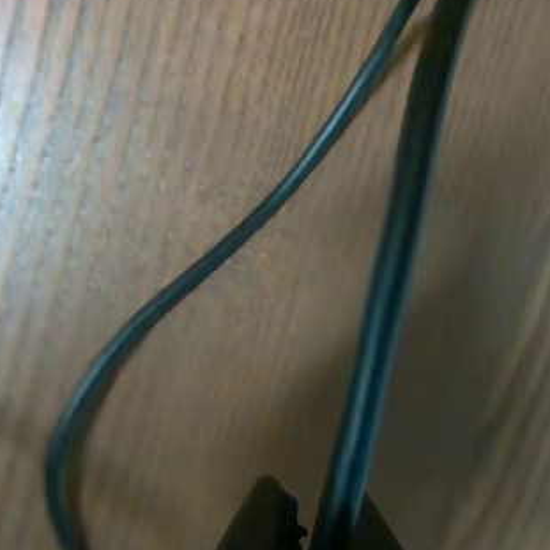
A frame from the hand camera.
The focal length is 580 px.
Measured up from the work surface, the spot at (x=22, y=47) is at 0.000 meters.
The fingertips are 0.090 meters off the work surface.
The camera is 0.172 meters above the work surface.
